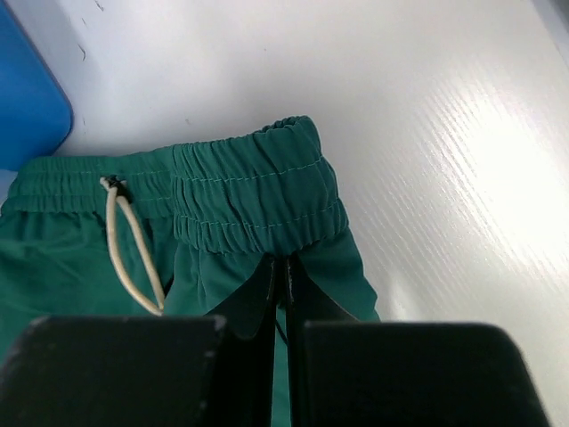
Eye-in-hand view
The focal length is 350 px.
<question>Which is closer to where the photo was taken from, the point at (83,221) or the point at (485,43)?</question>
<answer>point at (485,43)</answer>
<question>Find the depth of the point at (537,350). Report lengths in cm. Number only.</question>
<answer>24.4</answer>
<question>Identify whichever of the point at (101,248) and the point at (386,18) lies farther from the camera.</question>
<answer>point at (101,248)</answer>
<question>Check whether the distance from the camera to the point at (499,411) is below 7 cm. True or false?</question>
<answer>true</answer>
